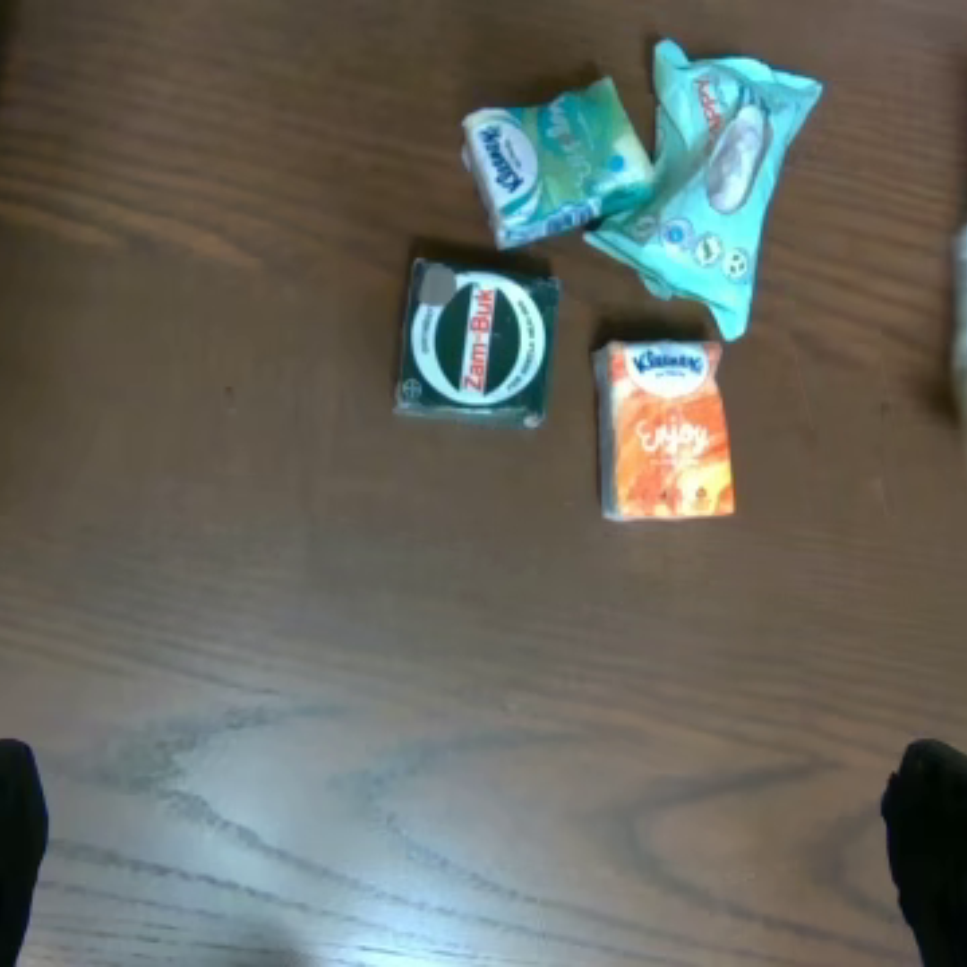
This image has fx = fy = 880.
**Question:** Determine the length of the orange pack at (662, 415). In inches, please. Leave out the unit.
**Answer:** 2.8

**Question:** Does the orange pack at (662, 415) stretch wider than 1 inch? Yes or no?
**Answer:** Yes.

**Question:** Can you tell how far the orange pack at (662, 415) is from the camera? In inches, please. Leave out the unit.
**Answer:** 14.0

